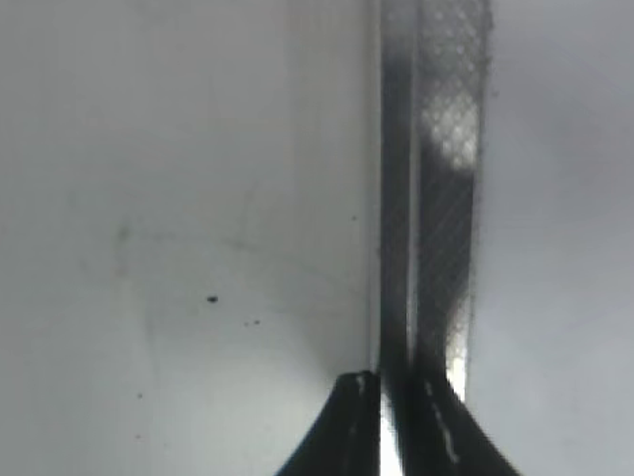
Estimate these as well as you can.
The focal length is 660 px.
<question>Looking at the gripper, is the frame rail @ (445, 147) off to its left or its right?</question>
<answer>The frame rail @ (445, 147)? right.</answer>
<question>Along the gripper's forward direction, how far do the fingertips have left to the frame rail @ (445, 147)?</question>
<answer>Roughly 9 mm ahead of the tips.</answer>
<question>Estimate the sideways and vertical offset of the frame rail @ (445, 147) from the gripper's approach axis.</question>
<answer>Shift 10 mm right and 48 mm up.</answer>
